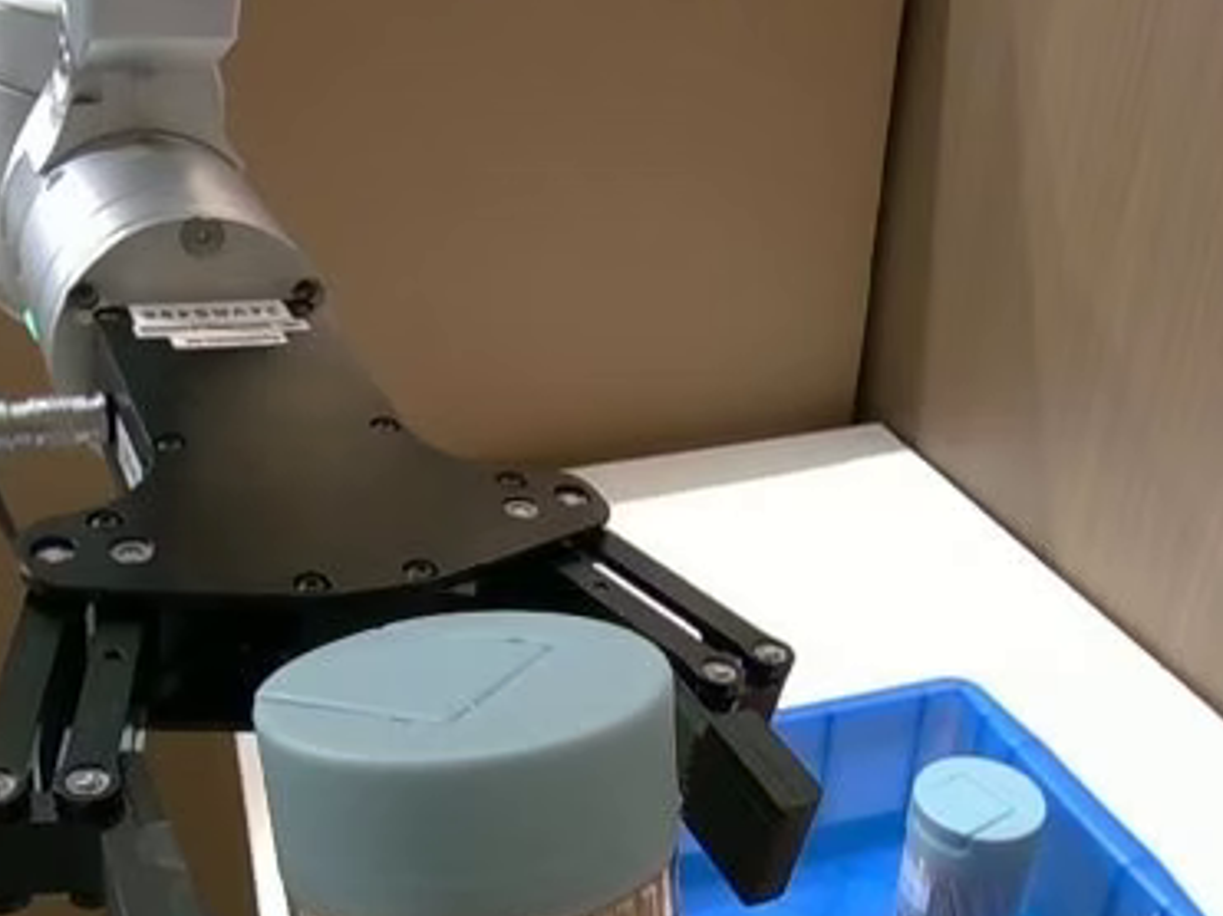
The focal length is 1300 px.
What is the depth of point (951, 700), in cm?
58.6
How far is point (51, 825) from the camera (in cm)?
14.8
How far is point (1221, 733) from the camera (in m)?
0.67
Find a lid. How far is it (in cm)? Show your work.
Pixel: (469, 772)
Opposite edges: (269, 789), (674, 762)
Size in pixels = √((674 - 269)² + (789 - 762)²) = 406 px
True size ≈ 4.4 cm
Distance = focal length × true size / size in pixels = 1300 × 4.4 / 406 = 14.1 cm
